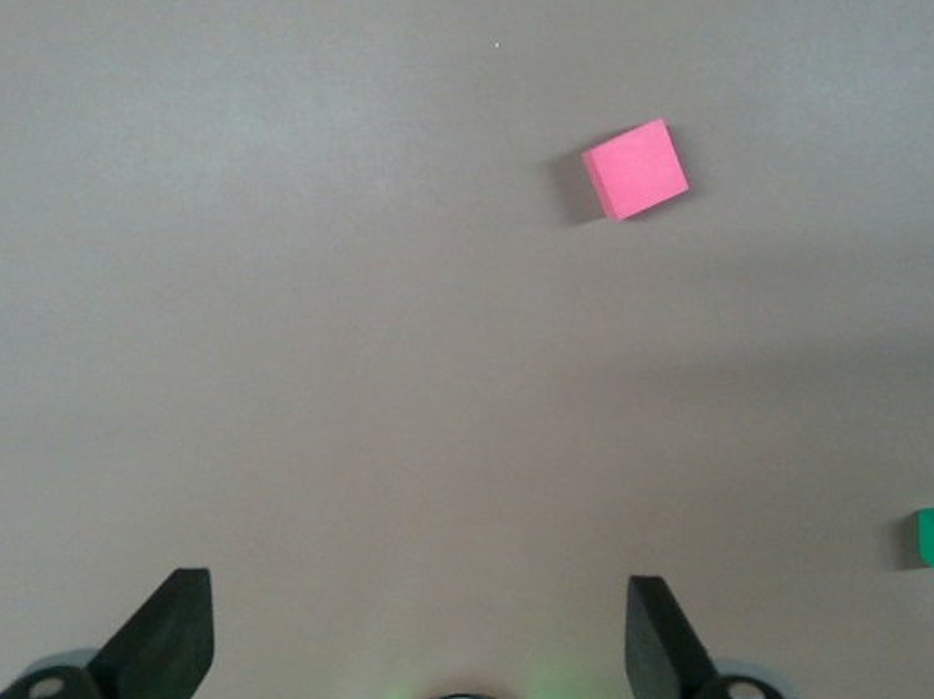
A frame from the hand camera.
1. Let me know the depth of the pink cube at (634,168). (in inches) Just the number.
21.6
2. From this photo, how wide is the pink cube at (634,168), in inches? Just the number.
2.6
